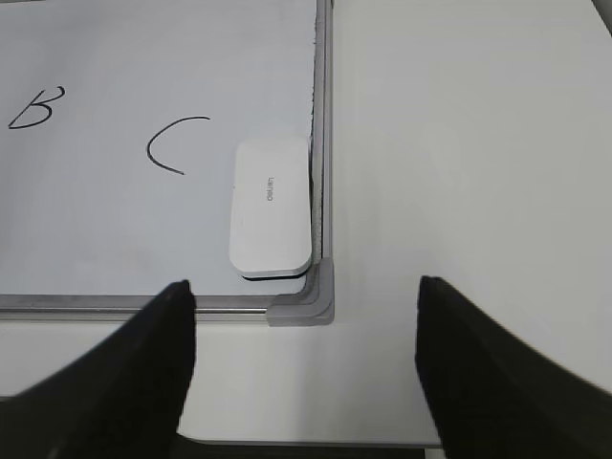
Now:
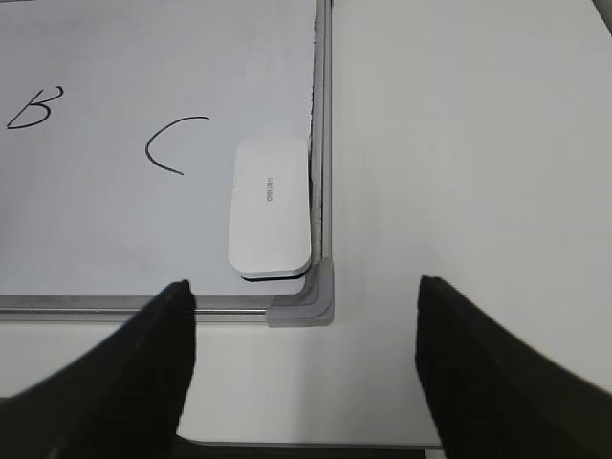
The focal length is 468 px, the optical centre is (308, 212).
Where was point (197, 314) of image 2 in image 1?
[197, 313]
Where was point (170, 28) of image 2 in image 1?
[171, 28]
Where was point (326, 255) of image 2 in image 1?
[326, 255]
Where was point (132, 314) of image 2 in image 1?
[133, 313]
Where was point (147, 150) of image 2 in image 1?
[148, 150]
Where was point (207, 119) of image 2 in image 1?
[208, 119]
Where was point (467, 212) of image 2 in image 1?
[467, 212]
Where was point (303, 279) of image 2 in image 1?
[304, 279]
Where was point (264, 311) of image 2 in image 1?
[264, 310]
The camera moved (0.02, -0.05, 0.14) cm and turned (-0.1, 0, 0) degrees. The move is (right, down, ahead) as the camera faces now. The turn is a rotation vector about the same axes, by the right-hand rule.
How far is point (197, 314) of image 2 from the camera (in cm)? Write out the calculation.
In image 1: (197, 313)
Lens distortion: small
Without the rotation = (197, 313) rotated by (0.1, 0, 0) degrees = (197, 312)
Parallax in y = 312 - 314 = -2 px, too small to triangulate
Estimated depth ≈ 34.4 cm
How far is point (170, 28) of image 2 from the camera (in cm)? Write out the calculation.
In image 1: (171, 28)
Lens distortion: small
Without the rotation = (171, 28) rotated by (0.1, 0, 0) degrees = (171, 27)
Parallax in x = 171 - 170 = 1 px, too small to triangulate
Estimated depth ≈ 56.2 cm
